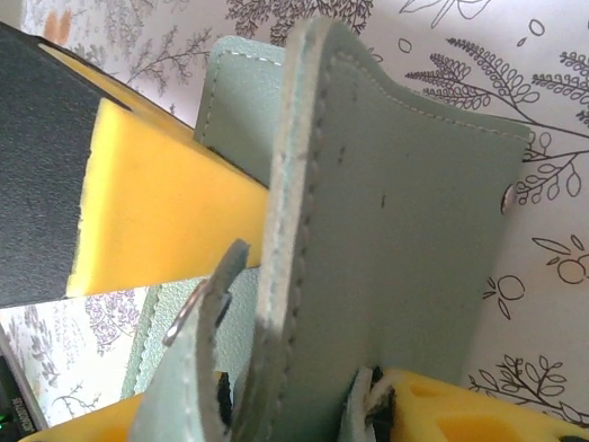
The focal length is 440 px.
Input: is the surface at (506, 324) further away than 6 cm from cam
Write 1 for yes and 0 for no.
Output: 1
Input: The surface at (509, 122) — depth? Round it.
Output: About 10 cm.
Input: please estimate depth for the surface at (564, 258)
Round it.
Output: Depth: 9 cm.
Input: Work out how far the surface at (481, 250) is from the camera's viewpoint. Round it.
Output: About 10 cm from the camera.
